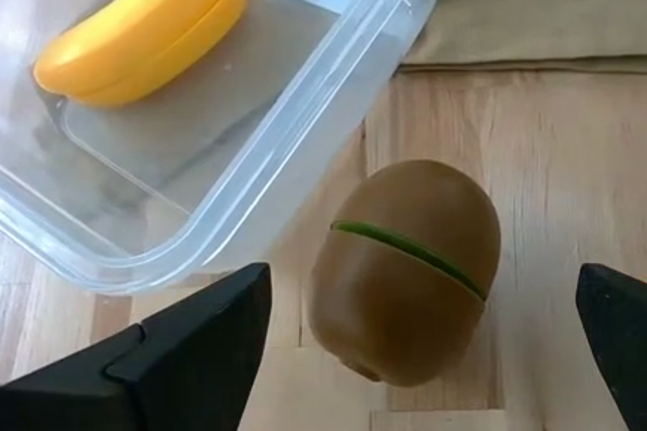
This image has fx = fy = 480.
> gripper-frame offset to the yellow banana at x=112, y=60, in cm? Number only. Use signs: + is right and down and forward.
[-11.7, -4.5, 9.3]
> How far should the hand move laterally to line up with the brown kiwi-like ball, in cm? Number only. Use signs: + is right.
-0.6
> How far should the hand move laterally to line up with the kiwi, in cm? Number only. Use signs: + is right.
-2.1
